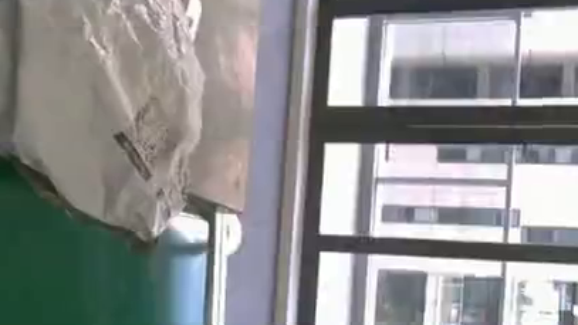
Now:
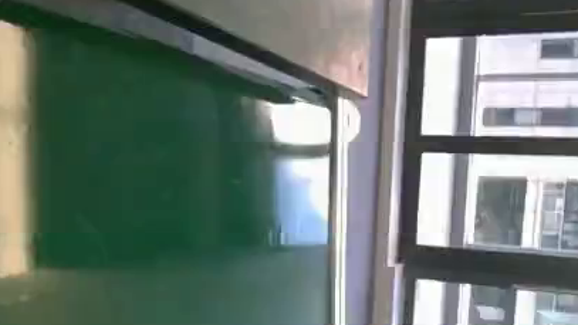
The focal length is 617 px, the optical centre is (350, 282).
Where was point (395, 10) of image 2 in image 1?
[294, 116]
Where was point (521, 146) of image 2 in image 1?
[415, 247]
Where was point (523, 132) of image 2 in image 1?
[418, 232]
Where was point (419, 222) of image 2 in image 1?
[317, 319]
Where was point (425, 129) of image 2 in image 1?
[323, 228]
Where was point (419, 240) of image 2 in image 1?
out of view
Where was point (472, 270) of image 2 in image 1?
out of view
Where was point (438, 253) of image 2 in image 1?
out of view
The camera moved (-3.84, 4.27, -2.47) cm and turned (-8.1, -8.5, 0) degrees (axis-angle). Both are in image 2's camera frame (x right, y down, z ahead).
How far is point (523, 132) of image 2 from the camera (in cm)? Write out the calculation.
Same point in image 1: (418, 232)
Lens distortion: small
Corrected for the turn = (418, 232) rotated by (8.1, 8.5, 0) degrees = (516, 140)
Shift in y = 140 - 132 = 8 px, too small to triangulate
Depth ≈ 273.1 cm
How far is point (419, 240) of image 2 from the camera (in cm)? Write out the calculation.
Same point in image 1: out of view, so can't triangulate
Depth ≈ 296.2 cm
